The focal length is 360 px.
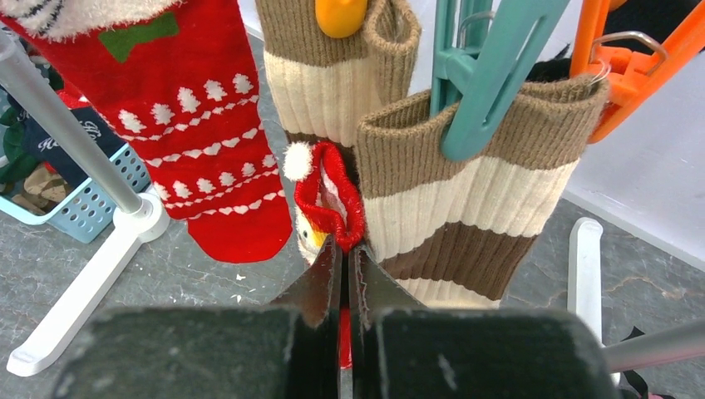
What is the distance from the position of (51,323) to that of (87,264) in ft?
0.22

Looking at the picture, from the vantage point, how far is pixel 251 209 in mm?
259

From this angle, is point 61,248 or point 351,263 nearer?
point 351,263

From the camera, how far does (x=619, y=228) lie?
497mm

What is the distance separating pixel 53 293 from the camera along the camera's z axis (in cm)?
40.6

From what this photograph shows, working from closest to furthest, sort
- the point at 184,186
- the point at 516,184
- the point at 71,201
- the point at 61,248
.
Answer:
the point at 516,184, the point at 184,186, the point at 71,201, the point at 61,248

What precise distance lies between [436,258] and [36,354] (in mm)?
427

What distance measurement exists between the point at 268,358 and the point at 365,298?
5.1cm

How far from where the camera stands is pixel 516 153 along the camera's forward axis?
9.8 cm

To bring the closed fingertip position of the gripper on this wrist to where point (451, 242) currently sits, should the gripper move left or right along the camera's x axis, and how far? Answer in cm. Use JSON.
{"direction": "right", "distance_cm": 3.9}

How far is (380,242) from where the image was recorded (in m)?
0.12

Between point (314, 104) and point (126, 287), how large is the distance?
15.90 inches

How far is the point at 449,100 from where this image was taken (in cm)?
9.0

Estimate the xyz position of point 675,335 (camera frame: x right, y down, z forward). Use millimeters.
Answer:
(245, 101, 269)

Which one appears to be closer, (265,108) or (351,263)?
(351,263)

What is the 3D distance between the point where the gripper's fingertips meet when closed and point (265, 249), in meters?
0.16

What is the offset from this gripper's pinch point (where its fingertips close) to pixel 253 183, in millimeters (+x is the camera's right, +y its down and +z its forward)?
(-64, -29, 96)

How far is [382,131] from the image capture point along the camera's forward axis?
0.291 feet

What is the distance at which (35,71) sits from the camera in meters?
0.26

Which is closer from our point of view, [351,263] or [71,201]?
[351,263]

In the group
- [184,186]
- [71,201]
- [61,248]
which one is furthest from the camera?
[61,248]

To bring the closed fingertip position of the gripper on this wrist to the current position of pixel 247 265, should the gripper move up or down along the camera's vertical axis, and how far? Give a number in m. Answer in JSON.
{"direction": "down", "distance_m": 0.062}

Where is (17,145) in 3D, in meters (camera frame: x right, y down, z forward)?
(-0.420, -0.070, 0.449)

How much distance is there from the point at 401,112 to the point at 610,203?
54.7 cm

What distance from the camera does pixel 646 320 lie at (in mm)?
434

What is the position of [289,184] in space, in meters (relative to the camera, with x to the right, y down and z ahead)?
(-0.084, -0.023, 0.495)

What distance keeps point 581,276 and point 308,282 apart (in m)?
0.46
